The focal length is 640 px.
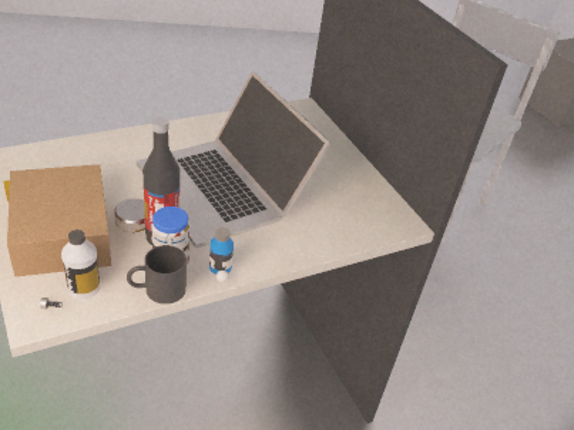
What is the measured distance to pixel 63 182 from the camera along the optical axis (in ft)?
4.535

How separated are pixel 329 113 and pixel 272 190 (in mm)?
439

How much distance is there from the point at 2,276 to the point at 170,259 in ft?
1.120

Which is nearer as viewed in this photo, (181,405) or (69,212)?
(69,212)

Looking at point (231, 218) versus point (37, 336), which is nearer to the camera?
point (37, 336)

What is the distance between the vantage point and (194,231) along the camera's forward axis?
1.431 metres

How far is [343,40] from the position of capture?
172.1 centimetres

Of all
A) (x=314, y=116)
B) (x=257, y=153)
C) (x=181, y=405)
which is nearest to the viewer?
(x=257, y=153)

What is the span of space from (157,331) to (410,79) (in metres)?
1.284

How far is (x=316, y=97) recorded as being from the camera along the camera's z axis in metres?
1.920

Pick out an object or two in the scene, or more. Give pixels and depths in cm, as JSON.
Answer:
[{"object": "mug", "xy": [163, 284], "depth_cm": 123.9}, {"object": "laptop", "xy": [248, 165], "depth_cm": 160.4}, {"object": "box", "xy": [54, 215], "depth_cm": 130.2}, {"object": "bottle", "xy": [160, 175], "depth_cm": 127.3}]

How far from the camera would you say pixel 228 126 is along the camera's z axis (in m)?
1.675

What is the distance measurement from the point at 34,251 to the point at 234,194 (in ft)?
1.598

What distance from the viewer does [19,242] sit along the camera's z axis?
123.3 centimetres

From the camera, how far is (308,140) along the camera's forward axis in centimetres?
147.3

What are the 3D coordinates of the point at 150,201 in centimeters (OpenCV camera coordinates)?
(-28.2, -2.8, 131.8)

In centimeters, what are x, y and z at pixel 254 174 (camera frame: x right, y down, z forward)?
(-8.1, -10.0, 158.7)

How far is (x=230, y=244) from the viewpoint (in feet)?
4.318
